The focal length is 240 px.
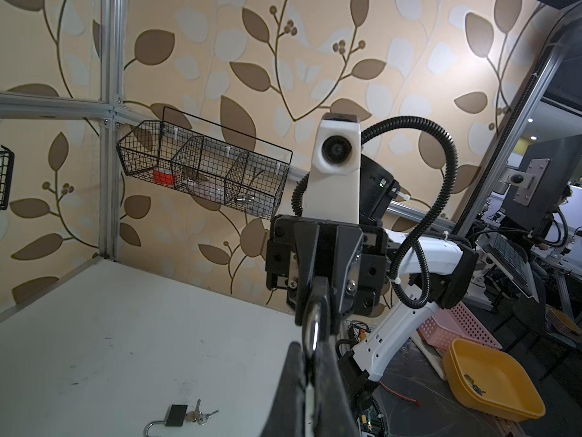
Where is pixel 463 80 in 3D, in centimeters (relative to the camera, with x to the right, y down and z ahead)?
(43.9, -32.8, 58.1)

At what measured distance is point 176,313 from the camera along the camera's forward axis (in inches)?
26.95

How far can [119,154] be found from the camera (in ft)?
1.85

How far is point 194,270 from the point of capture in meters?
0.86

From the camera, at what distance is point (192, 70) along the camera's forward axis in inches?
25.84

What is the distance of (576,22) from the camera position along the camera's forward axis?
0.47 meters

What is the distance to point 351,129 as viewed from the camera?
0.554 ft

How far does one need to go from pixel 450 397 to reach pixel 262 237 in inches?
27.34

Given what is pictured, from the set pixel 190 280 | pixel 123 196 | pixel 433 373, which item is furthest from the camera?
pixel 190 280

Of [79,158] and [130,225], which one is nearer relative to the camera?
[79,158]

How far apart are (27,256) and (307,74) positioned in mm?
774

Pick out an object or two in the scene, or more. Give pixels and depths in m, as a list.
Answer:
- shackle [311, 326]: 0.105 m

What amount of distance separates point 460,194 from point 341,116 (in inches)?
26.18

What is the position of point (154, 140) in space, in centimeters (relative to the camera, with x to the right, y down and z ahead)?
(-37.0, -20.0, 70.3)

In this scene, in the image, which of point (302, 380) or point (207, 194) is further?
point (207, 194)

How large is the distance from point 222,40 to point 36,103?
0.40m

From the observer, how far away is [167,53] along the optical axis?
25.64 inches

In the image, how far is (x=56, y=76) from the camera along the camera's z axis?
0.56 metres
